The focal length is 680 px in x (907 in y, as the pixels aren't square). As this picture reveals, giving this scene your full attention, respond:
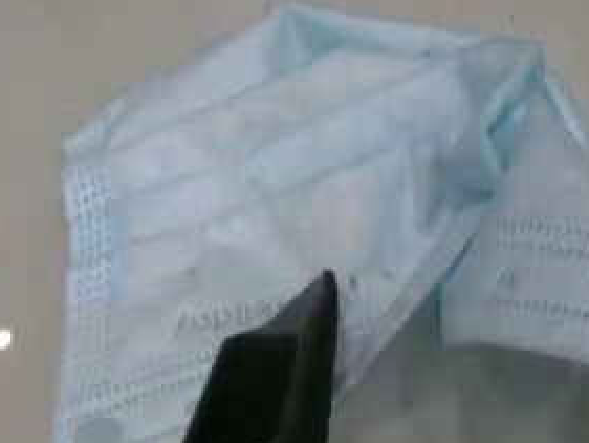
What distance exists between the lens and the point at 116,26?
0.202 metres

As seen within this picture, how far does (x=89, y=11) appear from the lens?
0.687ft

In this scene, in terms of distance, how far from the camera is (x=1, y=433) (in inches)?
4.70

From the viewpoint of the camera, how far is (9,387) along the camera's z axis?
0.407 ft

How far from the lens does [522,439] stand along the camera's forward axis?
4.06 inches

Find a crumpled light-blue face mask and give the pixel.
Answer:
[309,211]

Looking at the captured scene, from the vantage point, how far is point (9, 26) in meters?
0.208

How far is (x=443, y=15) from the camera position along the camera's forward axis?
191 mm
